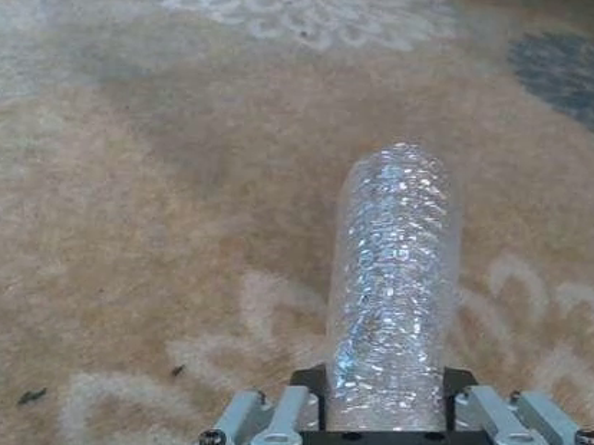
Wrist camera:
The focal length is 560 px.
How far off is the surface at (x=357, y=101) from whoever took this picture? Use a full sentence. The camera is separated from the surface at (x=357, y=101) by 48 cm.
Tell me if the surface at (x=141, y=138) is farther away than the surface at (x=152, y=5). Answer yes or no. No.
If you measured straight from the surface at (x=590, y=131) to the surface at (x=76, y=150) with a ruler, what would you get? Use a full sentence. A string stretched from the surface at (x=590, y=131) to the surface at (x=76, y=150) would measure 44 cm.
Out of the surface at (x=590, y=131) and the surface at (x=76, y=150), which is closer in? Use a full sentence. Comparing the surface at (x=590, y=131) and the surface at (x=76, y=150), the smaller distance from the camera belongs to the surface at (x=76, y=150).
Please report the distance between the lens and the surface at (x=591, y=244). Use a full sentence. Relative to the camera, the surface at (x=591, y=244) sits at a depth of 36 cm.
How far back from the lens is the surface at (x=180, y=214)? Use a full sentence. The scene depth at the surface at (x=180, y=214) is 33 cm.
